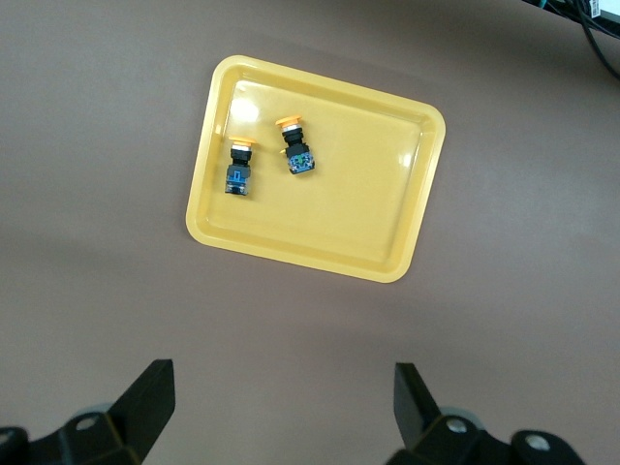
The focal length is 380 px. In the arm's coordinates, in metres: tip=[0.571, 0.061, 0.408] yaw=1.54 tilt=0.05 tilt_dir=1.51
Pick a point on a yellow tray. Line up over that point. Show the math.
Yellow tray: pixel (345, 217)
Going straight down, the gripper lands at: (289, 241)
Gap right in the image ≈ 0.086 m
Gap up in the image ≈ 0.036 m
Image right, in the arm's axes = (cos(yaw), sin(yaw)) = (cos(1.54), sin(1.54)) = (0.031, 1.000)
Image up, in the arm's axes = (-sin(yaw), cos(yaw)) = (-1.000, 0.031)
Move = gap right × image right + gap up × image up = 0.086 × (0.031, 1.000) + 0.036 × (-1.000, 0.031) = (-0.033, 0.087) m
Goal = tip + move = (0.571, 0.061) + (-0.033, 0.087) = (0.538, 0.148) m
Length of the move = √((-0.033)² + 0.087²) = 0.093 m
Already lined up (within 0.02 m)? 0.093 ≥ 0.02, so no
